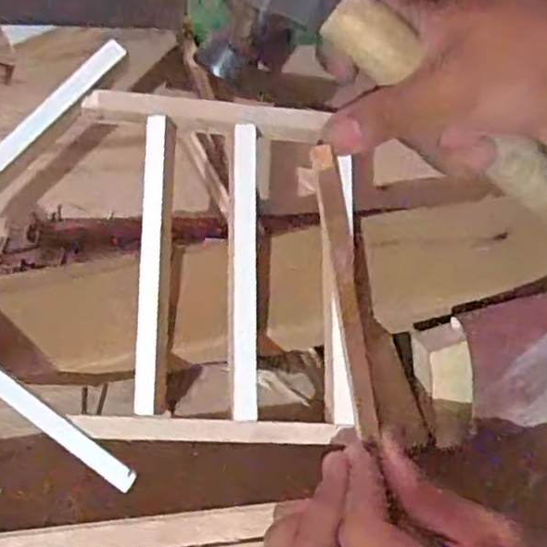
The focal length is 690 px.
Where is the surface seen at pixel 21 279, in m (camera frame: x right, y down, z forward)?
(-0.117, 0.003, 0.313)

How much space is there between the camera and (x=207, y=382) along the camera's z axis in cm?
37.2

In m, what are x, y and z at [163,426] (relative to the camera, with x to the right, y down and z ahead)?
(-0.047, 0.065, 0.288)

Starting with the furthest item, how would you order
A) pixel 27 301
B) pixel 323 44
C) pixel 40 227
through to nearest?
pixel 40 227
pixel 323 44
pixel 27 301

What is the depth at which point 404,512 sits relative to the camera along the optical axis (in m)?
0.27

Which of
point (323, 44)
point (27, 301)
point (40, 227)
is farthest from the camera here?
point (40, 227)

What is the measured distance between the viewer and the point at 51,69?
0.43 meters

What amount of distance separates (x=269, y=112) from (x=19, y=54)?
0.19 meters

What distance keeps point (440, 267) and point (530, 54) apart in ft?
0.34

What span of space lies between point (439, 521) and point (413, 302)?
0.373 ft

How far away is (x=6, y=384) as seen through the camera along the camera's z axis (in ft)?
0.90

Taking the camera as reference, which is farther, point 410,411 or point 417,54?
point 410,411

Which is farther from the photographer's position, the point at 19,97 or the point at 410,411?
the point at 19,97

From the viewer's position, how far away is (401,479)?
280 millimetres

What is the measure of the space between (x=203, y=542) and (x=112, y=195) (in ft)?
0.70

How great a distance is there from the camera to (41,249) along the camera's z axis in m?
0.39

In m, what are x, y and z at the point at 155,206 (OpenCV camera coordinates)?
(-0.054, -0.031, 0.315)

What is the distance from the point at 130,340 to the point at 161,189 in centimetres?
7.0

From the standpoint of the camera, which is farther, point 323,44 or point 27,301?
point 323,44

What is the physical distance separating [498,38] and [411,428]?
0.19 m

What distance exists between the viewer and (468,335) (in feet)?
1.09

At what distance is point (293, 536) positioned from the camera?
260mm

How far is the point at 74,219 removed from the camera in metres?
0.40
